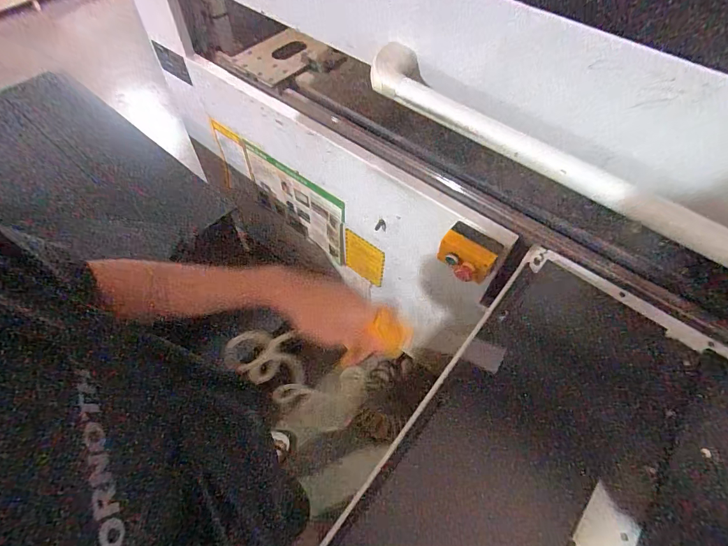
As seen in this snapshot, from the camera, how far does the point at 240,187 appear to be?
1.359 m

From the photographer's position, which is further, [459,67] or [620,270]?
[620,270]

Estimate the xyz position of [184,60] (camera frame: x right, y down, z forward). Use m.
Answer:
(-0.488, -0.576, 1.061)

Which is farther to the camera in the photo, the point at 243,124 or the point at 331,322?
the point at 243,124

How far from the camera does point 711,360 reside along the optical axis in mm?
618

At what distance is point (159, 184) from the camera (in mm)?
1231

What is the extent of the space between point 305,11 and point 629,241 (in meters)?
0.710

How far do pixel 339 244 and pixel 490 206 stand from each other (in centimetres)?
47.7

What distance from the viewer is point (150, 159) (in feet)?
3.986

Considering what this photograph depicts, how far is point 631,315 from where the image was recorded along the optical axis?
2.126 feet

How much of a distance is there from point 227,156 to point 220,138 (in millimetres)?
64

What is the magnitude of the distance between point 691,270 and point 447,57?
572 mm

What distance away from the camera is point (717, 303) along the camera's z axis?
0.690 m

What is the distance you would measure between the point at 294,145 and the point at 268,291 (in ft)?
2.087

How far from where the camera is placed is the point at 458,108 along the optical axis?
19.62 inches

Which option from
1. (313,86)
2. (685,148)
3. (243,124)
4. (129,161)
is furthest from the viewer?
(129,161)

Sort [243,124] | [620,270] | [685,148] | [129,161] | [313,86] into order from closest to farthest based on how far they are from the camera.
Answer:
[685,148] → [620,270] → [313,86] → [243,124] → [129,161]

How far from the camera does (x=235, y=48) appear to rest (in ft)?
3.699

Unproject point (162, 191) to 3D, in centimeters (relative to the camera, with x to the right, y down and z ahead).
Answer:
(-63.9, -25.9, 123.7)

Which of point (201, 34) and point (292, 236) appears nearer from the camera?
point (201, 34)

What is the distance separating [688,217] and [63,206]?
1.408 metres

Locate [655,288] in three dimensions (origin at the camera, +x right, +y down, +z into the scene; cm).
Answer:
(54.5, 2.9, 73.2)

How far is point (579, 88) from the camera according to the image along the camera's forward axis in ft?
1.544
